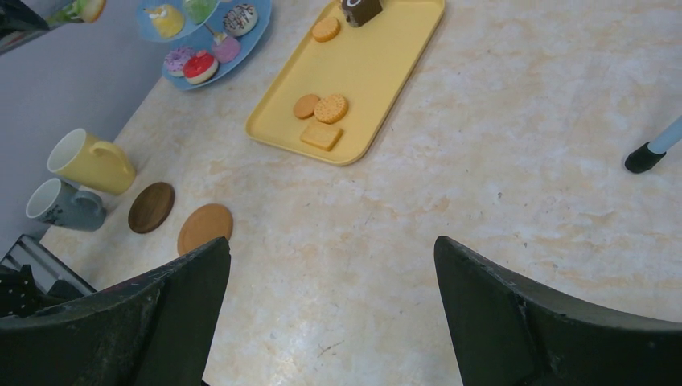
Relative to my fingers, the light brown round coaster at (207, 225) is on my left.
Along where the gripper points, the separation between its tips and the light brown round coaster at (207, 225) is 20 centimeters.
